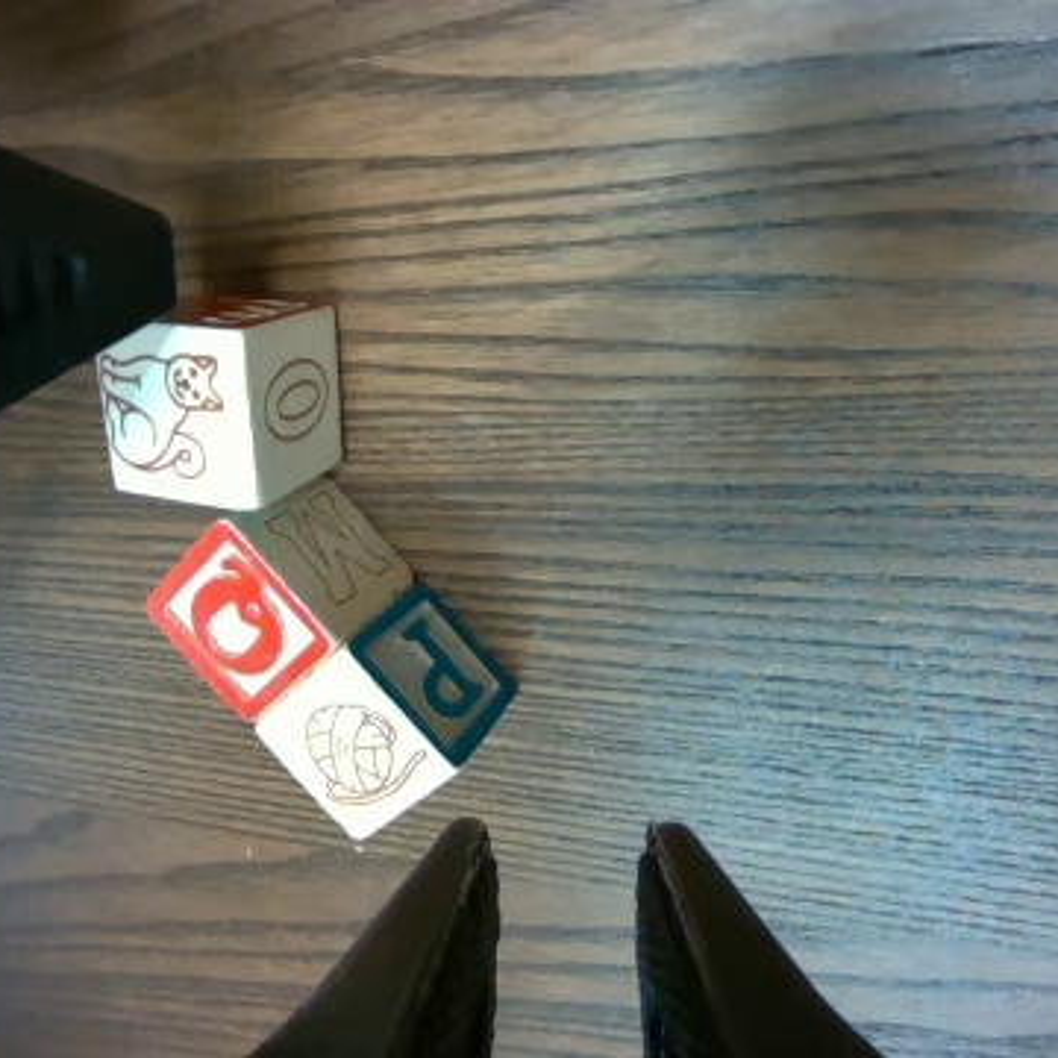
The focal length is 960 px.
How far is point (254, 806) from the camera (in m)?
0.224
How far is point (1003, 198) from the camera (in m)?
0.133
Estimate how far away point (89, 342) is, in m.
0.136
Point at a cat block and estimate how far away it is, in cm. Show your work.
Pixel: (221, 380)
Opposite edges: (103, 409), (338, 398)
Apparent size = √((338 − 103)² + (409 − 398)²) = 235 px
Physical size ≈ 3.9 cm
Depth = focal length × physical size / apparent size = 960 × 3.9 / 235 = 15.9 cm
